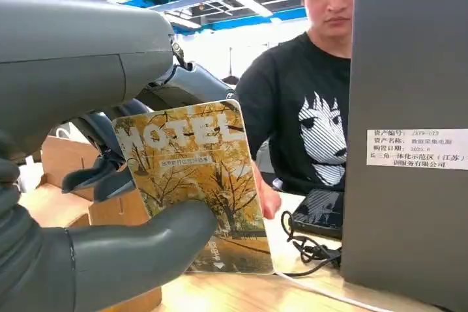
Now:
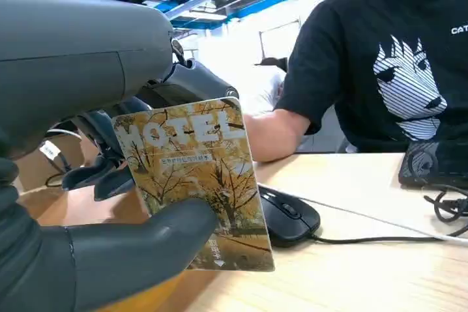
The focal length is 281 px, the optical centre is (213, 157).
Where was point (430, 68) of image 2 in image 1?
[341, 124]
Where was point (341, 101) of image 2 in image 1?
[273, 138]
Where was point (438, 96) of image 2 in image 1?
[345, 147]
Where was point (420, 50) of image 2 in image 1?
[335, 108]
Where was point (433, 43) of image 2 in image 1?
[345, 104]
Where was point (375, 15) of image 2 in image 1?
[306, 72]
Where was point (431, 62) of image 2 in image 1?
[343, 120]
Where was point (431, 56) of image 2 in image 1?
[343, 115]
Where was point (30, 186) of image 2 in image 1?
out of view
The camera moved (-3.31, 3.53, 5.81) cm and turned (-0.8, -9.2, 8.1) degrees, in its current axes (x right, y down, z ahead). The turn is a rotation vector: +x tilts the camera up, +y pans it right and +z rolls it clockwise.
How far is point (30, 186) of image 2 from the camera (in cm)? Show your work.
Match in image 1: out of view, so can't triangulate
Depth ≈ 69.9 cm
